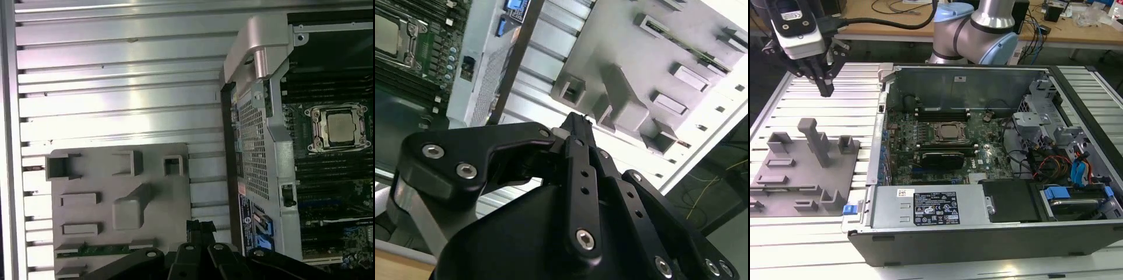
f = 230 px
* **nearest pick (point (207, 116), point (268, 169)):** point (268, 169)
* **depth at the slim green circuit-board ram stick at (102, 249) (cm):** 35.0
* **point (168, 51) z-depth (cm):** 37.9
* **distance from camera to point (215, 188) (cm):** 37.3
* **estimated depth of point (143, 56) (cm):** 37.8
